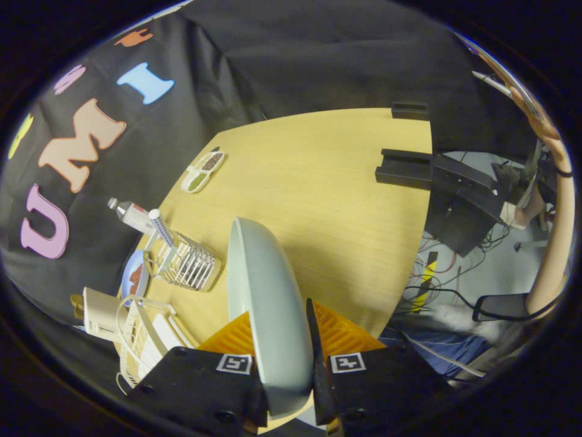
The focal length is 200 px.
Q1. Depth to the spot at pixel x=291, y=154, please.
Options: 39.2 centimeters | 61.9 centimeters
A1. 39.2 centimeters

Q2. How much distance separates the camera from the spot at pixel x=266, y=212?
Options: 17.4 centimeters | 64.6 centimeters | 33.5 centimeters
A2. 33.5 centimeters

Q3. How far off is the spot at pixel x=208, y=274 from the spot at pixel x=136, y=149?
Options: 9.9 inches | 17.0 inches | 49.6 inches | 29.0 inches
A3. 29.0 inches

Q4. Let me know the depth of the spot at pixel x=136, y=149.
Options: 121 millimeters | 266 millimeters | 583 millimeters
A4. 583 millimeters

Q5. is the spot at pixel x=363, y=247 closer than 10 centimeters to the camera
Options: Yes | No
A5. No

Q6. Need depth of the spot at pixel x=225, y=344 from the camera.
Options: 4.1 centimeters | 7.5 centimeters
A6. 7.5 centimeters

